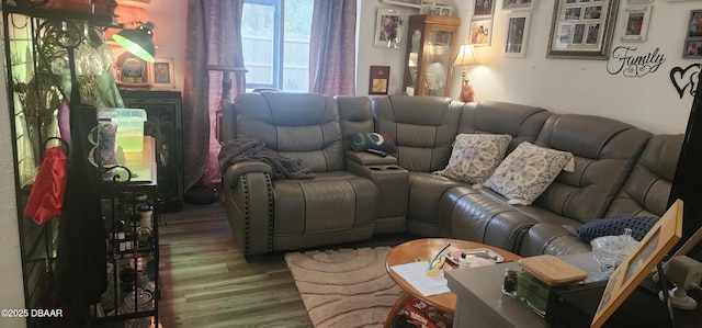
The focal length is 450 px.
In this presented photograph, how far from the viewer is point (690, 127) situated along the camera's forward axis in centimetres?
87

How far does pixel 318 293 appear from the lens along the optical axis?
248cm

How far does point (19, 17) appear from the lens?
1.63m

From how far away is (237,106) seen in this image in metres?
3.30

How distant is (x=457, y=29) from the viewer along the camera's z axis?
4.33m

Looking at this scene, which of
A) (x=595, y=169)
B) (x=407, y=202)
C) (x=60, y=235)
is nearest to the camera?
(x=60, y=235)

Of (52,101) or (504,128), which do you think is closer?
(52,101)

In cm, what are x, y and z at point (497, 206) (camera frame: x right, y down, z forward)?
(91, 26, 276)

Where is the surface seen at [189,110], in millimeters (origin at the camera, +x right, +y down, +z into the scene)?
(-1362, -453, 3760)

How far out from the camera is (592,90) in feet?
10.2

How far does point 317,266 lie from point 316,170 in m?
0.87

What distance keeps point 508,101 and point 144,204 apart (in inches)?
117

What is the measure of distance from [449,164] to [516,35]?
1215 mm

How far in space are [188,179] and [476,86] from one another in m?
2.73

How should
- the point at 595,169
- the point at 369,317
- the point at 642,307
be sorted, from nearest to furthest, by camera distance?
1. the point at 642,307
2. the point at 369,317
3. the point at 595,169

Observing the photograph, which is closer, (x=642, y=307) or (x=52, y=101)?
(x=642, y=307)

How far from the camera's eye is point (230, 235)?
10.6 ft

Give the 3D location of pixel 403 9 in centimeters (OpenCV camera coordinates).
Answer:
(51, -151, 437)

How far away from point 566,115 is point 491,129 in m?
0.60

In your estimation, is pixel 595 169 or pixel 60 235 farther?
pixel 595 169

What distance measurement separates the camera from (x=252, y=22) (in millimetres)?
4086

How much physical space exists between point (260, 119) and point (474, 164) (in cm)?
164

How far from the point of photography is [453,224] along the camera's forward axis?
2977 mm
